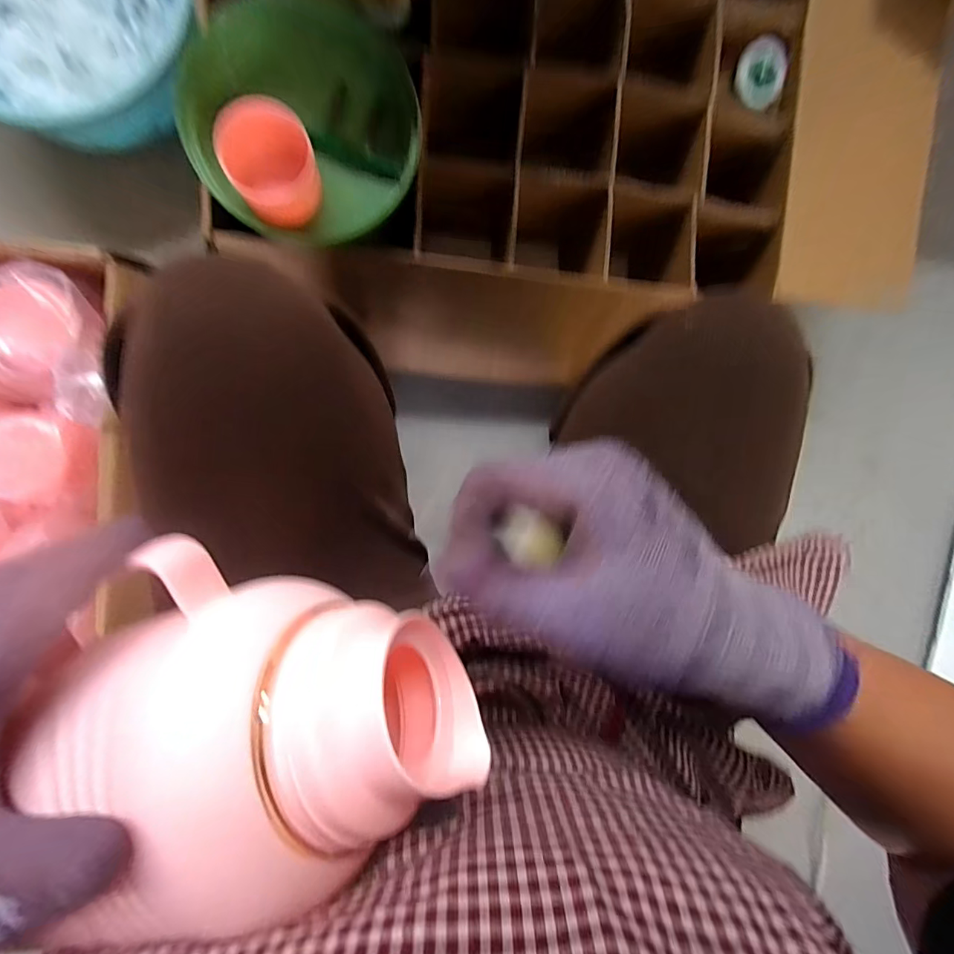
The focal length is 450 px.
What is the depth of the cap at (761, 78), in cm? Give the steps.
Edge pixels: (771, 35), (753, 111)
Real size ≈ 9.5 cm
Apparent size = √((771 - 753)² + (111 - 35)²) = 78 px
Distance = focal length × real size / apparent size = 450 × 9.5 / 78 = 54.8 cm
